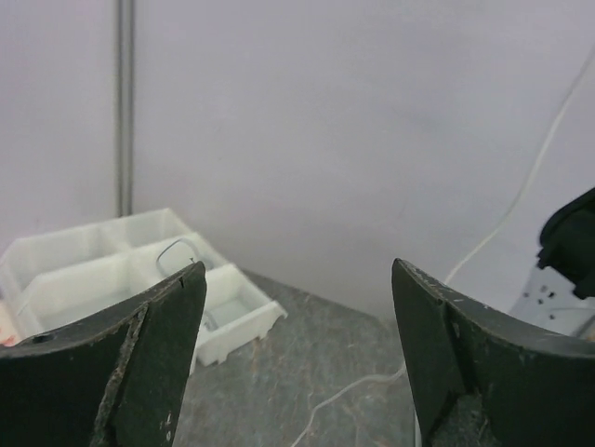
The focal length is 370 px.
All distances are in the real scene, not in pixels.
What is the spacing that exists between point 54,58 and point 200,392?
58.8 centimetres

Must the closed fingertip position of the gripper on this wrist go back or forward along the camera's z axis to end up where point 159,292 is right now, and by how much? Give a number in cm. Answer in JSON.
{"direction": "back", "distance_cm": 4.1}

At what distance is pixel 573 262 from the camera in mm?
366

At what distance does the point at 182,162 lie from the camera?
802 millimetres

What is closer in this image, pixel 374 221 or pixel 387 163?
pixel 387 163

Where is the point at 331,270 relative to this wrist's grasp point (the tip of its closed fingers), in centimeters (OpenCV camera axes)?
(6.5, 8.4, 67.1)

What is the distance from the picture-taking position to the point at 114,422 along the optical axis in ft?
0.251

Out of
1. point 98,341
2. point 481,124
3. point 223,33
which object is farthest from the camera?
point 223,33

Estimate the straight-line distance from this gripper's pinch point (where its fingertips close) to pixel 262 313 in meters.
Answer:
0.479

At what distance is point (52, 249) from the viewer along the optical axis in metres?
0.651

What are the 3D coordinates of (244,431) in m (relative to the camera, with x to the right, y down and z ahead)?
(-0.081, 0.288, 0.503)

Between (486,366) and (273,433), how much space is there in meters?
0.516

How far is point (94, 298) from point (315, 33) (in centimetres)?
59.5

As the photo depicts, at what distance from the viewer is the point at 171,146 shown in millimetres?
790

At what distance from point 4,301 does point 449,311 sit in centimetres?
68.9

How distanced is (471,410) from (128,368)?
7.8 centimetres

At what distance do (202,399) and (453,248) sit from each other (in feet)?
1.749

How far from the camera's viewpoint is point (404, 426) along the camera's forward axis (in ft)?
1.858

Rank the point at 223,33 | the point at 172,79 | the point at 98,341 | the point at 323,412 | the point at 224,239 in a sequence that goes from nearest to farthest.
the point at 98,341 → the point at 323,412 → the point at 223,33 → the point at 172,79 → the point at 224,239

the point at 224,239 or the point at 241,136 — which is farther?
the point at 224,239

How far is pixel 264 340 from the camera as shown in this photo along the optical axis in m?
0.651

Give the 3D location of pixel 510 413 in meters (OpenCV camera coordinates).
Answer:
(0.038, 0.035, 0.066)

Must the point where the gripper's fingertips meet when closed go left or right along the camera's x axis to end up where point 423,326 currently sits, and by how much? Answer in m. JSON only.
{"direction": "right", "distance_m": 0.039}

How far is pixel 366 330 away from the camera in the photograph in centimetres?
73.8

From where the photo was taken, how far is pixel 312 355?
0.649 meters

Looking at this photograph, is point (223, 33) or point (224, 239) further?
point (224, 239)

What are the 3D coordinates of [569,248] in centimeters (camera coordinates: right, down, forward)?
(27.0, 2.4, 36.6)
